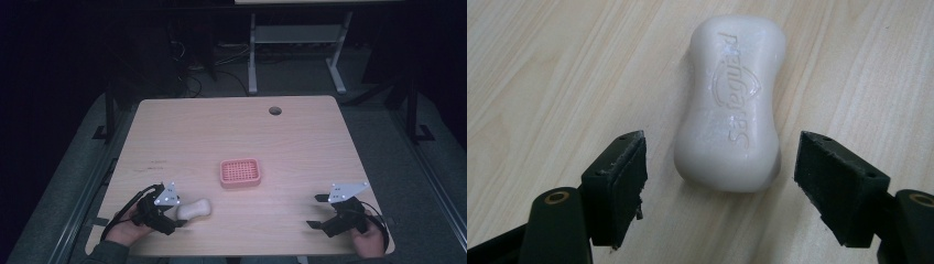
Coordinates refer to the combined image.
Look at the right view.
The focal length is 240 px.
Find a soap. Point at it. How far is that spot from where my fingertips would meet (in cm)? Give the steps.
Where the fingertips would meet: at (720, 148), depth ≈ 11.4 cm
Soap: at (731, 99), depth ≈ 11.0 cm
Forward = object depth - fingertip depth = 11.0 - 11.4 = -0.4 cm
Right of the fingertips ≈ 0.5 cm
Down from the fingertips ≈ -2.2 cm
Total distance = √(forward² + right² + down²) = √((-0.4)² + 0.5² + (-2.2)²) = 2.3 cm
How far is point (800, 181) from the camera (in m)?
0.10
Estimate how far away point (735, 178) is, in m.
0.11
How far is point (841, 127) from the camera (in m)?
0.13
